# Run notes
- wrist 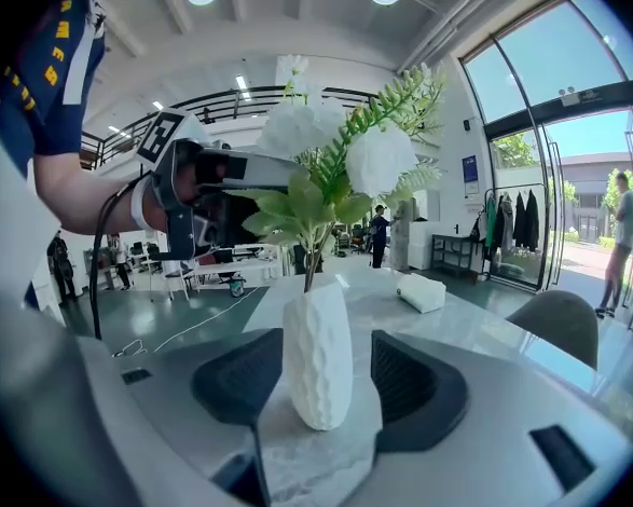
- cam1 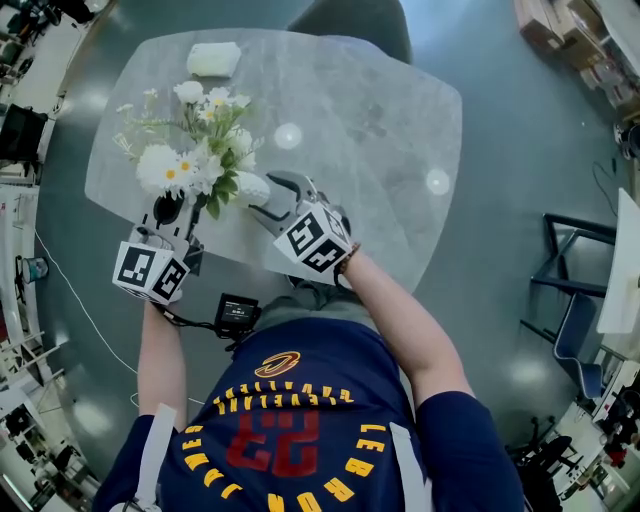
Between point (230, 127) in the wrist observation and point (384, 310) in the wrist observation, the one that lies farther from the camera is point (230, 127) in the wrist observation.
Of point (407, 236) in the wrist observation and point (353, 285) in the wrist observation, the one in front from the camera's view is point (353, 285) in the wrist observation.
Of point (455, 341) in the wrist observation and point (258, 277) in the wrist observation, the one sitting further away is point (258, 277) in the wrist observation.
